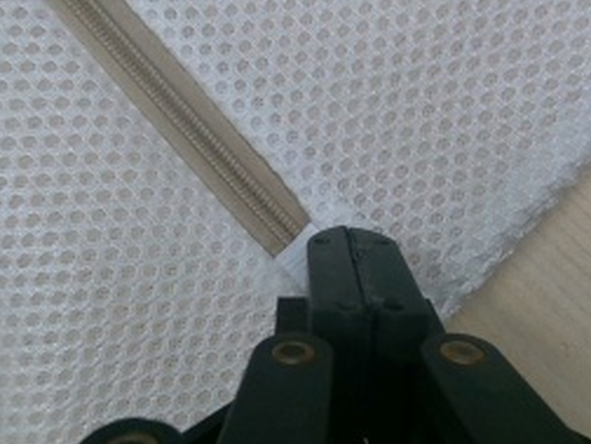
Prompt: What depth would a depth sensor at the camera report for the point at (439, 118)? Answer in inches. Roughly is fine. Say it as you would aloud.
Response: Four inches

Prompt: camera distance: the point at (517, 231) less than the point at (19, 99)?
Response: Yes

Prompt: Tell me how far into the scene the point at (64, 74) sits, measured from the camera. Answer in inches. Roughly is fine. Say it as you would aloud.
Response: Five inches

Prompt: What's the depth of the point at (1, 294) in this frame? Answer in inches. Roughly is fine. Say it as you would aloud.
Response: Five inches

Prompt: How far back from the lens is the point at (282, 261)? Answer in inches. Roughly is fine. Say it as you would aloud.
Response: Five inches

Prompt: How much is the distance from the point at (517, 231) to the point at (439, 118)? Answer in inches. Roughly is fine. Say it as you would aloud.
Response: One inch

